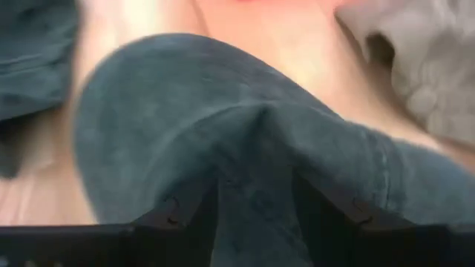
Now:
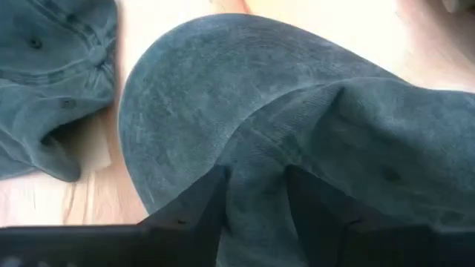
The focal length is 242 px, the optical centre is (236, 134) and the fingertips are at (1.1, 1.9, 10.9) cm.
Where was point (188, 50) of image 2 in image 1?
[145, 62]
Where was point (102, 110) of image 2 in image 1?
[51, 111]
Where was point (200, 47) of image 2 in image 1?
[155, 62]
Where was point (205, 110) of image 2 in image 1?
[153, 118]
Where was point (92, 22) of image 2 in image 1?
[51, 20]
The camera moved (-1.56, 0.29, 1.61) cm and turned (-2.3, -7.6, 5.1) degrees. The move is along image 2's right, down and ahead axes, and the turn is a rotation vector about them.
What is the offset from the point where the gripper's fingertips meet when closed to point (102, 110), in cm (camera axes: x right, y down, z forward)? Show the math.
Same point in image 1: (51, 111)
Lens distortion: small
Without the rotation = (51, 111) rotated by (2.3, 7.6, -5.1) degrees = (95, 117)
Shift in x = 95 - 102 = -7 px, too small to triangulate
Depth ≈ 18.9 cm
Right of the camera = (x - centre x) × depth / focal length = (102 - 236) × 18.9 / 242 = -10.5 cm
Down from the camera = (y - centre y) × depth / focal length = (110 - 134) × 18.9 / 242 = -1.9 cm
Offset = (right, down, depth) - fingertips = (-10.5, -1.9, 18.9) - (1.1, 1.9, 10.9) = (-11.6, -3.8, 8.0) cm
Between the fingers? no
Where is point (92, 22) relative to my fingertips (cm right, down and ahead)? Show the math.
Same point in image 1: (51, 20)
Lens distortion: small
Without the rotation = (51, 20) rotated by (2.3, 7.6, -5.1) degrees = (86, 33)
Shift in y = 33 - 22 = 11 px
Pixels from centre = 33 - 134 = -101 px
Depth = (focal length × move down - pixels from centre × move ahead) / shift = (242 × 0.29 - (-101) × 1.61) / 11 = (70.18 - (-162.61)) / 11 = 232.79 / 11 = 21.2 cm
Right of the camera ≈ -12.8 cm
Down from the camera ≈ -10.0 cm
Offset = (right, down, depth) - fingertips = (-12.8, -10.0, 21.2) - (1.1, 1.9, 10.9) = (-13.9, -11.9, 10.3) cm
Between the fingers? no
